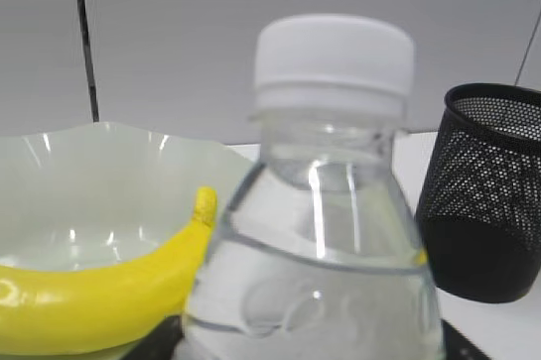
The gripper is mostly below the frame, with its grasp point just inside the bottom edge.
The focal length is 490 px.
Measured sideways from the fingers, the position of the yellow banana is 10.7 centimetres to the left.
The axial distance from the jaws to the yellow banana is 6.8 centimetres.
